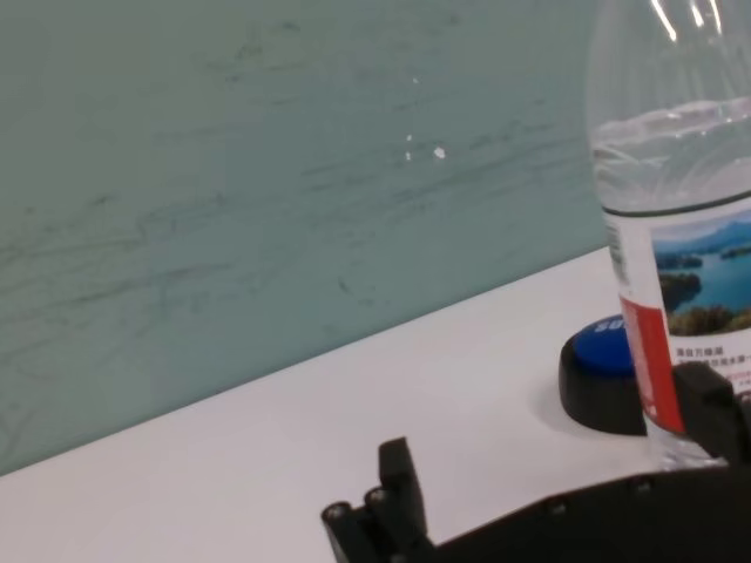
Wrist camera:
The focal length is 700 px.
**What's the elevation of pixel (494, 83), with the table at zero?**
16.1 centimetres.

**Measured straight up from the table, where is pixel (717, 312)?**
9.0 centimetres.

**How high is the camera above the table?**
19.9 centimetres.

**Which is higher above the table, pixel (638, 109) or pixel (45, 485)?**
Pixel (638, 109).

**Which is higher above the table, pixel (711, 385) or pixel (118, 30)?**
Pixel (118, 30).

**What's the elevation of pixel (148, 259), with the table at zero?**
11.4 centimetres.

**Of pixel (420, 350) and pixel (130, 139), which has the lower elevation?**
Pixel (420, 350).

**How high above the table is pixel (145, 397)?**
1.7 centimetres.

